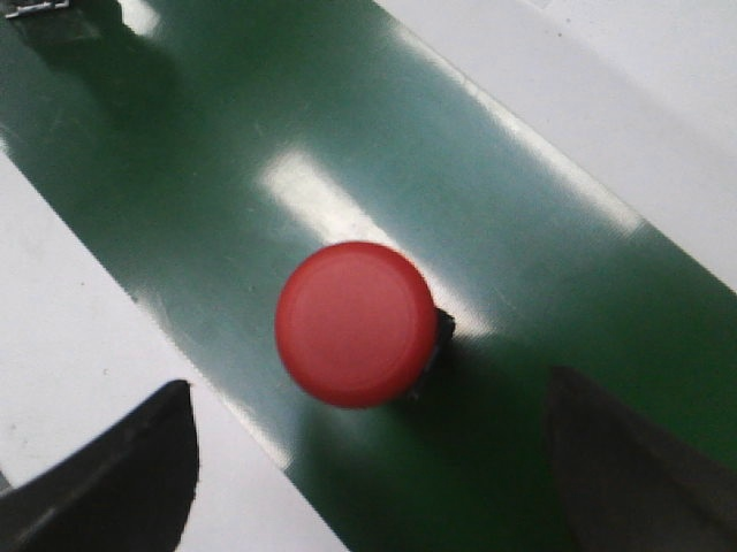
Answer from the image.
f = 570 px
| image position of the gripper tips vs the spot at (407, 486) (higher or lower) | higher |
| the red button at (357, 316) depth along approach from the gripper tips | 2.2cm |
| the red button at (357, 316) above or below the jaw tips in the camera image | above |
